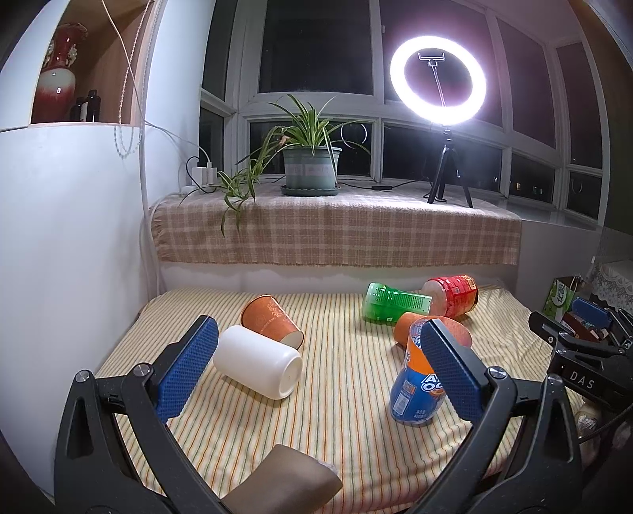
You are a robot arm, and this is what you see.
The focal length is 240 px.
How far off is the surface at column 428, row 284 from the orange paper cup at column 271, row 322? 28.5 cm.
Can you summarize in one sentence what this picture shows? A gripper with blue pads reaches over a striped cloth scattered with cups and similar containers, with a potted plant and a lit lamp on a window ledge behind.
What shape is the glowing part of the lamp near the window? A ring
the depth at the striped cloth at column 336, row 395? 26.8 cm.
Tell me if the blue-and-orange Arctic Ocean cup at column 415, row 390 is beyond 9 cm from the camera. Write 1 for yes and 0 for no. 1
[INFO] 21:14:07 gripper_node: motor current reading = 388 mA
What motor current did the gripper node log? The gripper node logged a motor current of 388 mA.
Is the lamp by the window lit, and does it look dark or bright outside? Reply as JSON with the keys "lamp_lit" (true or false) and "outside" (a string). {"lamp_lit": true, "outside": "dark"}
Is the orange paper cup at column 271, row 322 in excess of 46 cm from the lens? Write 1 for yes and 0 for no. 0
